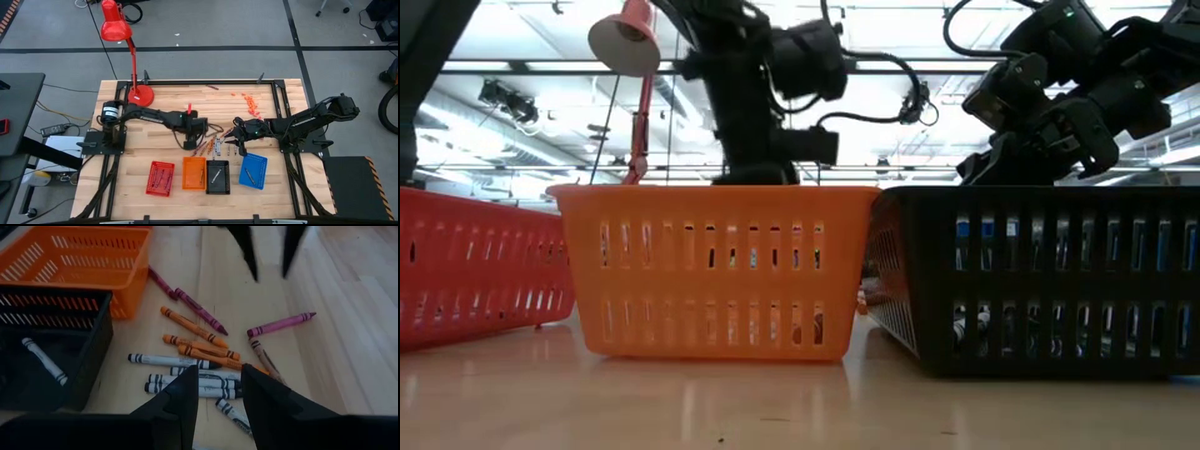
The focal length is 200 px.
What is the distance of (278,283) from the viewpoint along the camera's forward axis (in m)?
0.280

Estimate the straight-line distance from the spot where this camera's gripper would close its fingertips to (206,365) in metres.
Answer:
0.087

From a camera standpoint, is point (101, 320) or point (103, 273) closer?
point (101, 320)

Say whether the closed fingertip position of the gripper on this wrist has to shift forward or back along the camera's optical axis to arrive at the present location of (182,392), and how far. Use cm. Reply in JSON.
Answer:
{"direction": "back", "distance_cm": 3.6}

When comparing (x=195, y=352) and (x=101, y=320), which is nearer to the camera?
(x=101, y=320)

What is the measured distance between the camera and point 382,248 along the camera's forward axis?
0.339 metres

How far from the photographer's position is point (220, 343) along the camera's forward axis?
8.34 inches

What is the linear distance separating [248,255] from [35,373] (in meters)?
0.242

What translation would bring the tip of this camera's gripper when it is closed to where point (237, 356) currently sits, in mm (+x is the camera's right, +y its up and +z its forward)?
(25, 0, 92)

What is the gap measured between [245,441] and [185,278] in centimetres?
21.5

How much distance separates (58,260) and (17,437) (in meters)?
0.317

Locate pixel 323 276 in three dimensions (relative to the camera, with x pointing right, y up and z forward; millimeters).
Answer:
(178, 91, 292)

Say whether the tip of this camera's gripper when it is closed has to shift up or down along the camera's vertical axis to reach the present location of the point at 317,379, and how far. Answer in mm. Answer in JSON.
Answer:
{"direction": "down", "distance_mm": 21}

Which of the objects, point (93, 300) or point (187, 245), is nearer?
point (93, 300)

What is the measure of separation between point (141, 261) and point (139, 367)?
0.385ft

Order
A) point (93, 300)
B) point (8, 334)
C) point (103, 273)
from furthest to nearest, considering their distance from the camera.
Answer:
point (103, 273) > point (8, 334) > point (93, 300)

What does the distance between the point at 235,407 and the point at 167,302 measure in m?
0.150

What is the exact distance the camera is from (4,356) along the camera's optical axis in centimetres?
20.2

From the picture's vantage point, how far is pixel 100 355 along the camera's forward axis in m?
0.186

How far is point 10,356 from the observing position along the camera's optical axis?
202 millimetres

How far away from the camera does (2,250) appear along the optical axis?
8.51 inches

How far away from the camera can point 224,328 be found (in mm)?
231

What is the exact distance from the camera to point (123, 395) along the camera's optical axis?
18.3 centimetres

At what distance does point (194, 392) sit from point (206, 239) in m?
0.325

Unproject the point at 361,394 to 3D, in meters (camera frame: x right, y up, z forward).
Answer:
(0.150, -0.052, 0.187)

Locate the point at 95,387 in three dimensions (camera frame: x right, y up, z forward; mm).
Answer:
(-98, -46, 186)

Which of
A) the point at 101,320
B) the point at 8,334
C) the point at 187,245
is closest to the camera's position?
the point at 101,320
